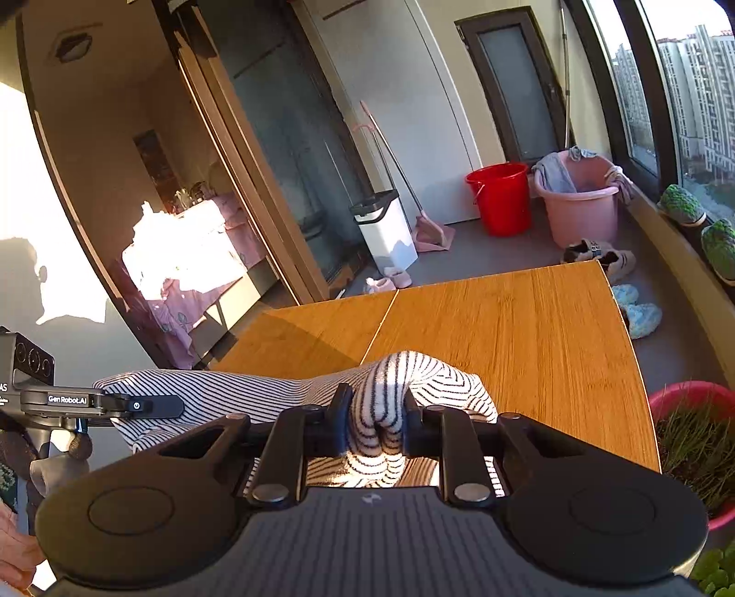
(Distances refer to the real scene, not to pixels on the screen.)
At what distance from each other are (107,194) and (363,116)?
2.84m

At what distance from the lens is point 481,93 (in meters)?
1.52

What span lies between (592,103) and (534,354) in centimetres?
181.8

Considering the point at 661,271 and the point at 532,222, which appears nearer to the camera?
the point at 661,271

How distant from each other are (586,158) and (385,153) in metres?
1.06

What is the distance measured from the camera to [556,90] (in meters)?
1.32

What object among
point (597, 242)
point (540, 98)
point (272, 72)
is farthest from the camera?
point (272, 72)

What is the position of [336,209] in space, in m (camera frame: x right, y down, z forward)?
(-0.212, -0.619, 1.994)

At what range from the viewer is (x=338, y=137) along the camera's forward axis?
6.131ft

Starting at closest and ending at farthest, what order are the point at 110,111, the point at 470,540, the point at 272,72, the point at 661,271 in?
the point at 470,540 < the point at 661,271 < the point at 272,72 < the point at 110,111

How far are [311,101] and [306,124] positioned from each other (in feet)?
0.49

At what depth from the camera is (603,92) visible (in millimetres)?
1183

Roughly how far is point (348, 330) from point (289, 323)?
12.9 centimetres

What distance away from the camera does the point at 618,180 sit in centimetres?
106.5

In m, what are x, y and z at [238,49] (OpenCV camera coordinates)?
(-0.861, -1.700, 1.605)

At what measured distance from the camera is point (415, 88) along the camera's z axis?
1.60 meters

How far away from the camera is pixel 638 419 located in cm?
17.9

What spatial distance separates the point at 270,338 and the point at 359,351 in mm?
178

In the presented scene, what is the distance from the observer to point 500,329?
0.33m

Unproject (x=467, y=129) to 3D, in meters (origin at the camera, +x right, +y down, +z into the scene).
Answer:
(0.534, -1.016, 1.659)

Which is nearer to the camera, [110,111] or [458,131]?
[458,131]

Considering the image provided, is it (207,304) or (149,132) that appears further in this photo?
(149,132)

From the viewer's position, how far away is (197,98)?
3.507 ft
